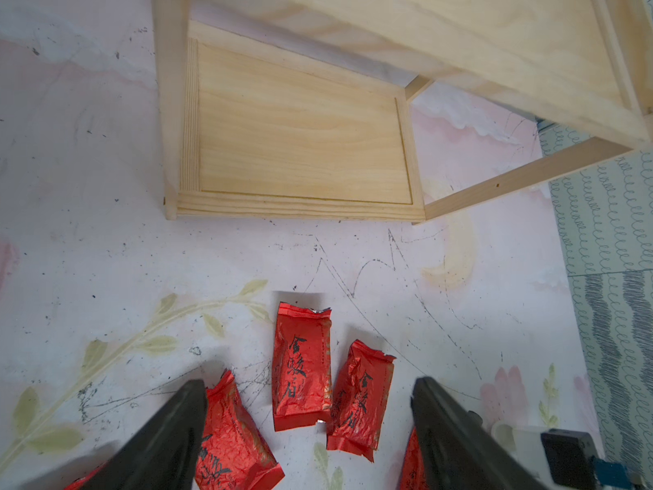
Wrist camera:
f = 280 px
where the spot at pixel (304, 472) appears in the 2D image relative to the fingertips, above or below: below
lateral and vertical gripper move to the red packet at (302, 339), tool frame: 0.6 cm to the left, then 10.3 cm down
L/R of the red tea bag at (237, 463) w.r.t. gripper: left
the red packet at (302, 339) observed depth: 25.3 cm
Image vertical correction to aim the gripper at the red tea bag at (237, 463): down
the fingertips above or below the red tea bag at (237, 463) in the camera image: above
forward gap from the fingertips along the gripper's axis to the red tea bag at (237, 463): 5.1 cm
